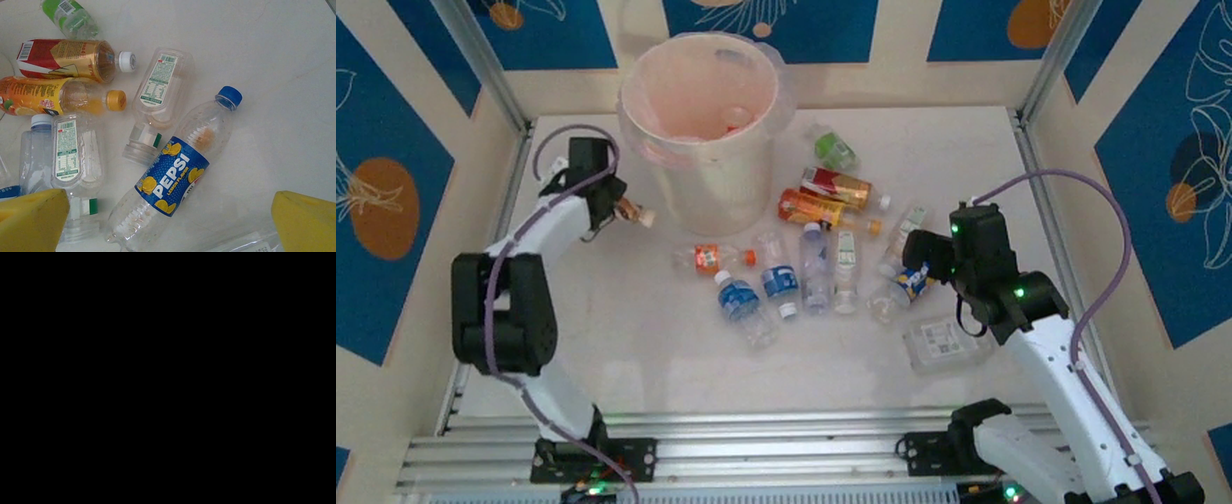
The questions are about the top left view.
Measured from the fingertips, the Pepsi bottle seen at (175, 174) is 131 mm away.
